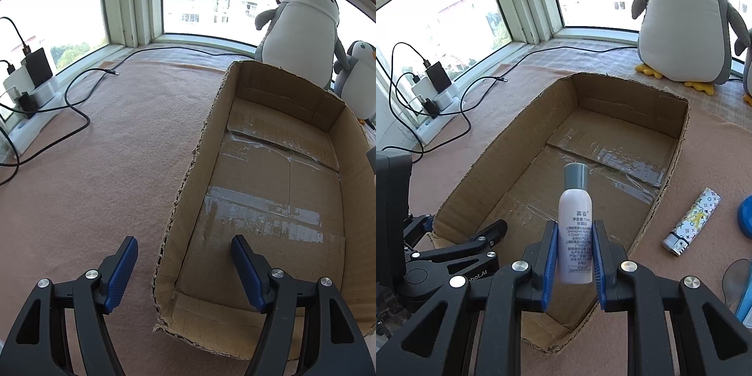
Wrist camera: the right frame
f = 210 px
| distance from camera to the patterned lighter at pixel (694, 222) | 0.172 m |
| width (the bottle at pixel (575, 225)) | 0.019 m |
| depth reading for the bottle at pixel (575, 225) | 0.108 m |
